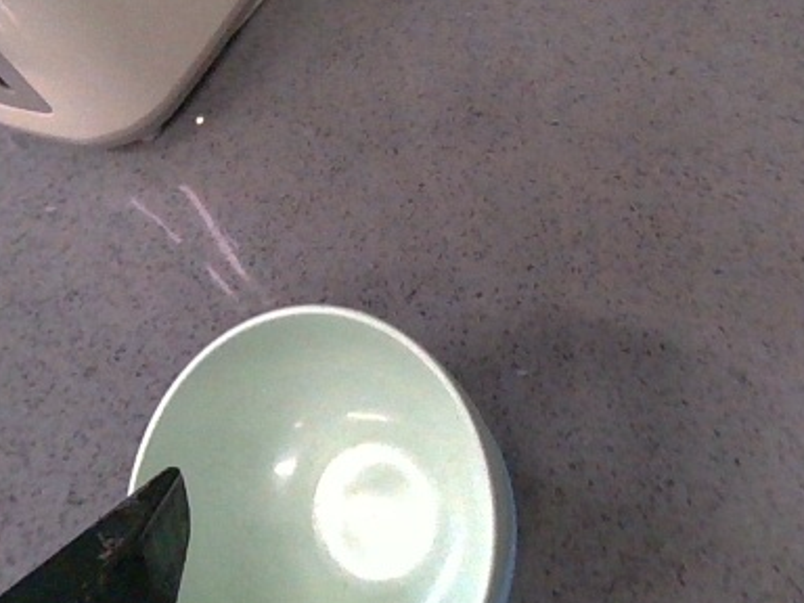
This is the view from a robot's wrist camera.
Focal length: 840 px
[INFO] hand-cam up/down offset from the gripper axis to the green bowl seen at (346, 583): 17.3 centimeters down
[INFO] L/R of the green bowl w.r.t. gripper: left
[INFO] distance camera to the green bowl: 30.7 centimeters
